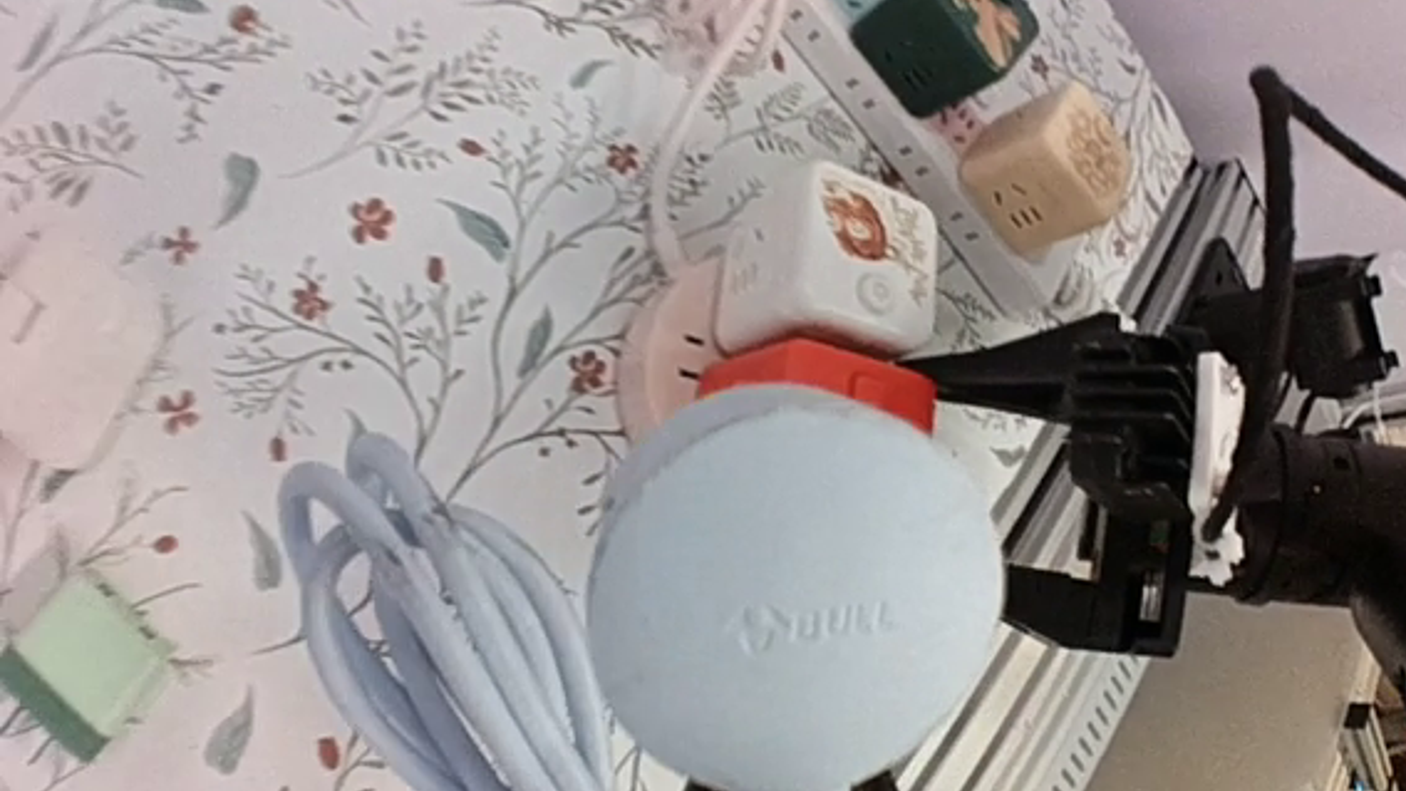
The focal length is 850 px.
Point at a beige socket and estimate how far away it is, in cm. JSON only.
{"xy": [1045, 172], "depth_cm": 36.4}
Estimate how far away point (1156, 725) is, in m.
0.464
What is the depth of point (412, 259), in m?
0.274
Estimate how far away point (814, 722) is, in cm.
6.7
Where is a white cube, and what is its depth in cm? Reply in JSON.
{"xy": [834, 254], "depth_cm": 26.7}
